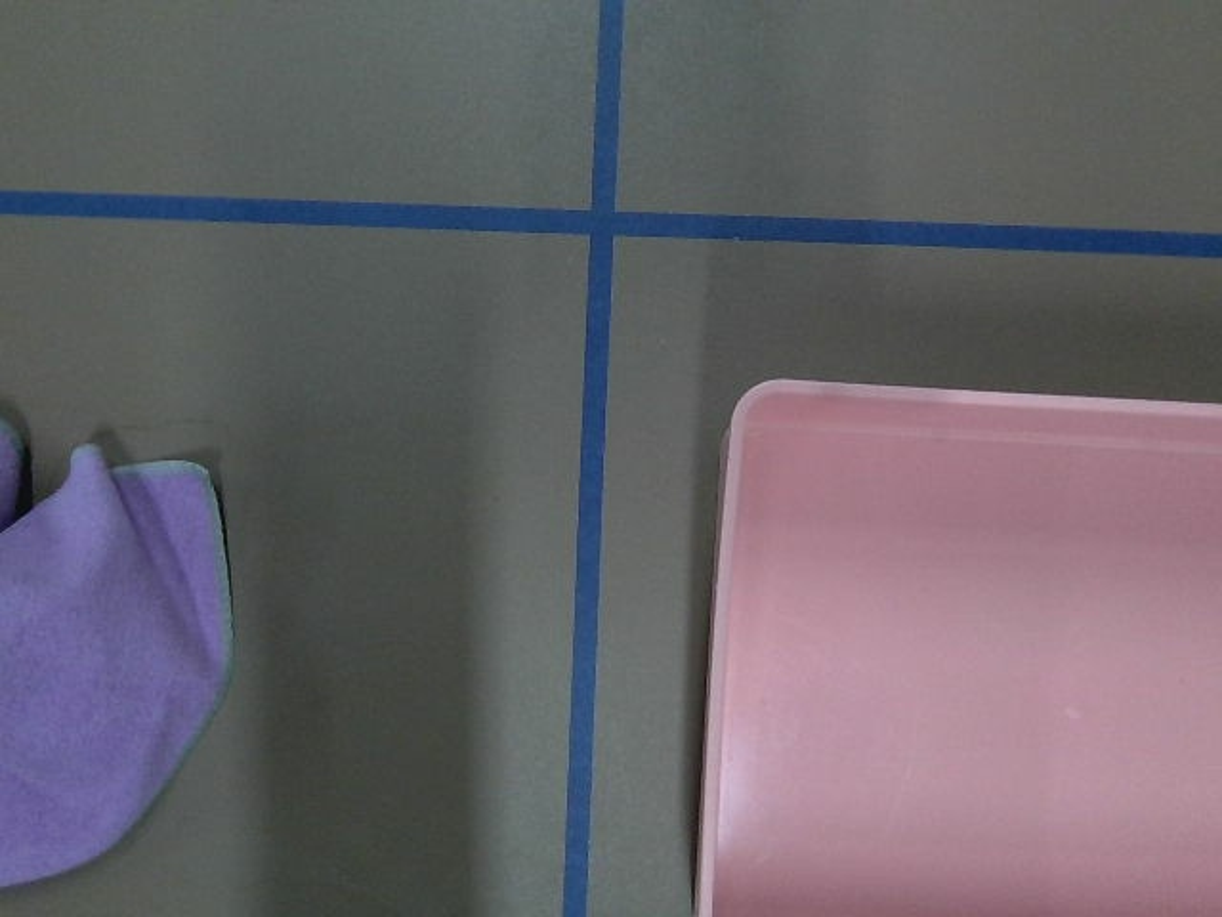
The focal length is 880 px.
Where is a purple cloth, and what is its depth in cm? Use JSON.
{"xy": [111, 568], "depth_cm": 33.4}
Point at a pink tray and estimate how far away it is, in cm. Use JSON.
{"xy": [965, 677], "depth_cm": 36.8}
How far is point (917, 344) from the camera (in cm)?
36.8
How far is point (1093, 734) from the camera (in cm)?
36.7
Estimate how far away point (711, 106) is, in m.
0.367
